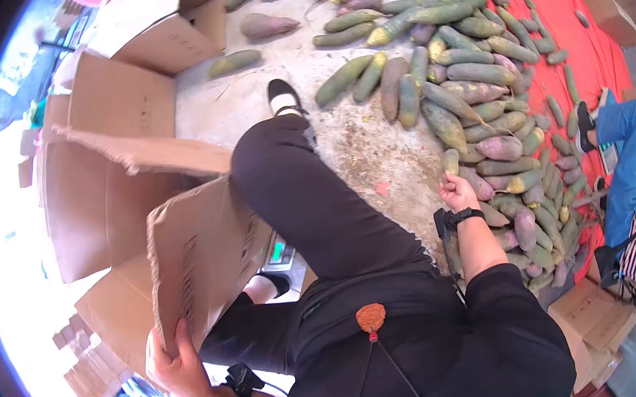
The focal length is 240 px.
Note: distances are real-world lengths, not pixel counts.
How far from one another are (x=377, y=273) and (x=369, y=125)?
0.468 metres

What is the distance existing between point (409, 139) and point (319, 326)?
0.577 meters

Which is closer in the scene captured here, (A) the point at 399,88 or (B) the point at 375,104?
(A) the point at 399,88

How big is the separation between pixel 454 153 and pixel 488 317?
1.628 feet

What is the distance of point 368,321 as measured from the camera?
23.9 cm

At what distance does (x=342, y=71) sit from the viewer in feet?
1.976

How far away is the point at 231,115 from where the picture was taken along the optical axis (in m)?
0.732

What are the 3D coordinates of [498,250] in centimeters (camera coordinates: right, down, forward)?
(29.5, 8.8, 30.3)

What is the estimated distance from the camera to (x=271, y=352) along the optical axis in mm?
412

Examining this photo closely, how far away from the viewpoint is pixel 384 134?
0.672m

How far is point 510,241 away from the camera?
0.556 meters

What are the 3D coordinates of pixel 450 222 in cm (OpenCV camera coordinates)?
(26.8, 4.9, 43.0)

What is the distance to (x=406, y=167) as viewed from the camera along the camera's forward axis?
67.9 cm

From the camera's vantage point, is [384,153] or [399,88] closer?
[399,88]

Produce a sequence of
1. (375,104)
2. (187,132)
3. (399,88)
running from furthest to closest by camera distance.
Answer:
1. (187,132)
2. (375,104)
3. (399,88)

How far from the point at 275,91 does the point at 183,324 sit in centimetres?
64.9

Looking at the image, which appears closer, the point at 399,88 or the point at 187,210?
the point at 187,210

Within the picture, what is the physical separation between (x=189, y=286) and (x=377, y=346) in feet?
0.747

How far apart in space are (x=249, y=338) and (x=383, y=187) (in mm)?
547

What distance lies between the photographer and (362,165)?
0.697 metres

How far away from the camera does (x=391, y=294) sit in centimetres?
30.8

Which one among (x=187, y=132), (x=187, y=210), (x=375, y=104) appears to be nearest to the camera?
(x=187, y=210)

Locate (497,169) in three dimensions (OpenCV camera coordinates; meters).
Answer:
(0.521, -0.086, 0.548)
